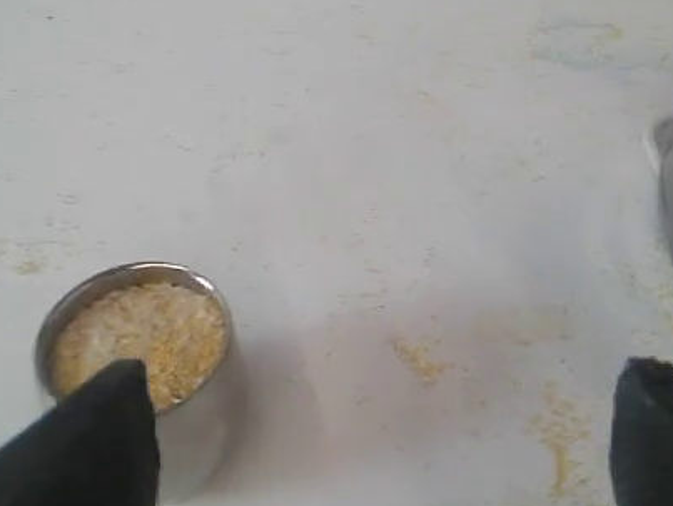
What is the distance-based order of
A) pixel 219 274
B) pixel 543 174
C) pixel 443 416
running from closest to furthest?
pixel 443 416 < pixel 219 274 < pixel 543 174

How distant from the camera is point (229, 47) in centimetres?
54.1

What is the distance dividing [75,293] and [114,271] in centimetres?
1.6

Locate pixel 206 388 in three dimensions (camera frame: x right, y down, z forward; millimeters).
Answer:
(-44, 45, 284)

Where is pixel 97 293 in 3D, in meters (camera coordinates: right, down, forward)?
(-0.089, 0.015, 0.315)

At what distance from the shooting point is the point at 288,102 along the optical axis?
19.83 inches

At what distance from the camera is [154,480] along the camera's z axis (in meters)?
0.120

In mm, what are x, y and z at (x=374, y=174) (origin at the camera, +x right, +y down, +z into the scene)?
(22, -44, 463)

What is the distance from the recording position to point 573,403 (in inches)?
14.61

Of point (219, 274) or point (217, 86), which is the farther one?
point (217, 86)

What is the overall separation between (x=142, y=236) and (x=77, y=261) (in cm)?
3.4

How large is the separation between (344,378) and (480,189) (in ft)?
0.469

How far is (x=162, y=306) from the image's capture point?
317 mm

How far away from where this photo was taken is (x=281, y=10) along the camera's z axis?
1.866ft

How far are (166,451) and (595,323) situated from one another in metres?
0.217

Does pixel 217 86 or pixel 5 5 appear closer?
pixel 217 86

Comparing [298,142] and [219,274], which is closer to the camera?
[219,274]

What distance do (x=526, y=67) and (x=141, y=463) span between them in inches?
18.47

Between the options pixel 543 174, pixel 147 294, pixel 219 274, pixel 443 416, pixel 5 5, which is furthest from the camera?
pixel 5 5

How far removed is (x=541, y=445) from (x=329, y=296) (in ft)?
0.396

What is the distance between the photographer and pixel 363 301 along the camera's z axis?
405mm

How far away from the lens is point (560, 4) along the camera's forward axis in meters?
0.581

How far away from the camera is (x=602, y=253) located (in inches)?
16.85
